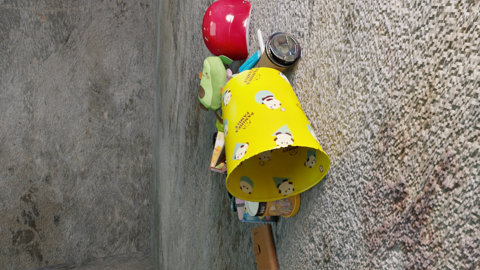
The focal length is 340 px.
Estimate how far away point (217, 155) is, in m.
1.185
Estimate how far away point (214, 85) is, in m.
1.159
